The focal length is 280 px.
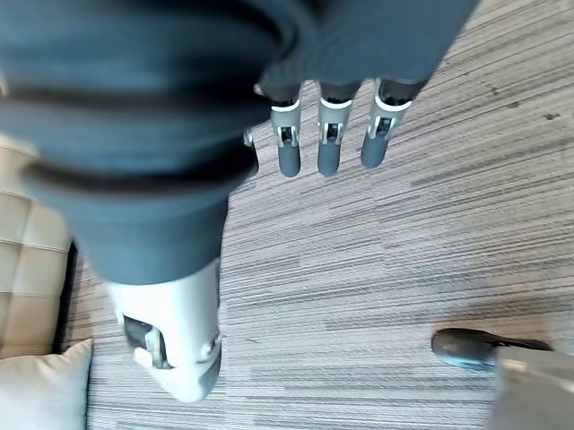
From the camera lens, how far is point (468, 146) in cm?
58.4

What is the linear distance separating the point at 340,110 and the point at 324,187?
1.965ft

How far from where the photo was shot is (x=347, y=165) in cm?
70.3

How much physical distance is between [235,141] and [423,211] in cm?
63.2

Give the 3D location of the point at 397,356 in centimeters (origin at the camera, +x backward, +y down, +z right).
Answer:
(-56.9, 26.0, 24.8)

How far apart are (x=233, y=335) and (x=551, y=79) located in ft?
2.944

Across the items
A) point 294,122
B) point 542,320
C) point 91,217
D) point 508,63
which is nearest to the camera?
point 91,217

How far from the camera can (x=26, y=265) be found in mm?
1067

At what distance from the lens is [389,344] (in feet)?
1.901

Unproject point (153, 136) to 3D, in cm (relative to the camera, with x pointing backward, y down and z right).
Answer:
(-4.7, -1.5, -2.0)

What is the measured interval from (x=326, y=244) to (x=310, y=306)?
0.511 feet

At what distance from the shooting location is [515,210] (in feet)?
1.728

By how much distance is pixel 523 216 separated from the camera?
1.703ft

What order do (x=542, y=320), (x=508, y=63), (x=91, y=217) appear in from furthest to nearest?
(x=508, y=63) → (x=542, y=320) → (x=91, y=217)

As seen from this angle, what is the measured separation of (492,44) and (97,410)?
4.912ft

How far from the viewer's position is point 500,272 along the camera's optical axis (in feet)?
1.705

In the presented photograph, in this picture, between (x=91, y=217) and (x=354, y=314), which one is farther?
(x=354, y=314)

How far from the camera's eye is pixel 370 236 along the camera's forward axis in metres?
0.642

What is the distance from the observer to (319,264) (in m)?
0.685

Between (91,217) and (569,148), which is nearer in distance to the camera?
(91,217)

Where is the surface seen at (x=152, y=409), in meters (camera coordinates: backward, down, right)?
(-0.822, 0.536, -0.357)

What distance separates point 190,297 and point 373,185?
659mm

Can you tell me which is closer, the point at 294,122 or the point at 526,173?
the point at 294,122
